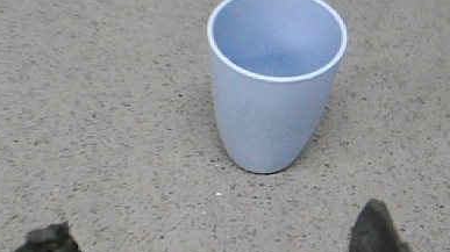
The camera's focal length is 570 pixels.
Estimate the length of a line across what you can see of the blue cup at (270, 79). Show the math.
Real size ≈ 6.9 cm
Opposite edges: (212, 84), (335, 74)
Apparent size = √((335 - 212)² + (84 - 74)²) = 123 px
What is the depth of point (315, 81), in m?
0.300
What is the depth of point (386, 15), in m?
0.495
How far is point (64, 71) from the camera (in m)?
0.443
